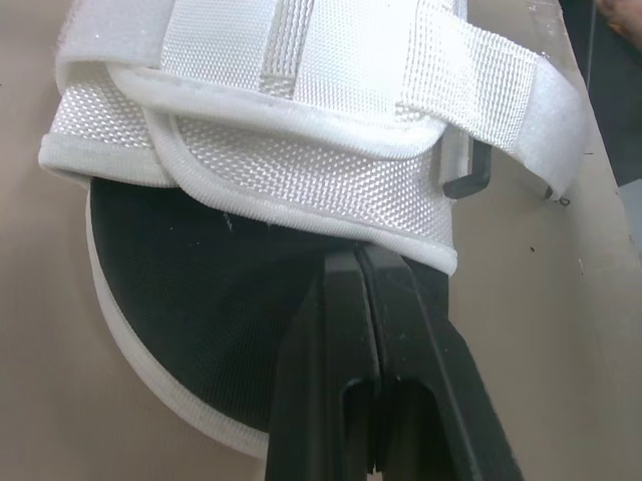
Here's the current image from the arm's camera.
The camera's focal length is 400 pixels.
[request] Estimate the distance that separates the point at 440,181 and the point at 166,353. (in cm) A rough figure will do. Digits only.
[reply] 8
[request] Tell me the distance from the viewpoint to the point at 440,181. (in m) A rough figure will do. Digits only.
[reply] 0.11
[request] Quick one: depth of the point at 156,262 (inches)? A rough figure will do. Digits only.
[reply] 4
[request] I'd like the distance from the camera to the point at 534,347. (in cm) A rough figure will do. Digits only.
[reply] 13
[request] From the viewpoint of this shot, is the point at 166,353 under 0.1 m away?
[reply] Yes
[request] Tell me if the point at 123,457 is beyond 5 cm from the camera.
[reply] Yes
